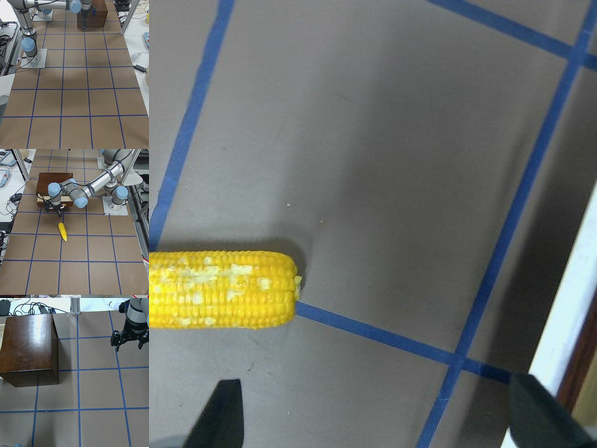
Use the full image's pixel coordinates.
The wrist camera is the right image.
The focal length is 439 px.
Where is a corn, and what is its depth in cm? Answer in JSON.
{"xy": [175, 289], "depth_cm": 26.8}
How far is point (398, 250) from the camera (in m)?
0.322
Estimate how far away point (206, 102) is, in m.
0.300
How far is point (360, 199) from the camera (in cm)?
31.6
